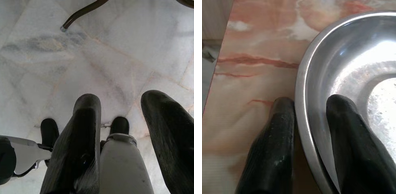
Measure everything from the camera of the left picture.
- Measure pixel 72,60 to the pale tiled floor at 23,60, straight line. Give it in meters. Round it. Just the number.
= 0.22
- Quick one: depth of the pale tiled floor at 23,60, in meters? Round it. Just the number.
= 0.72
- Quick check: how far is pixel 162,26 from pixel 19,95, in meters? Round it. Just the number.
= 0.65
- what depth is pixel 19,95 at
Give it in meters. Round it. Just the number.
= 0.71
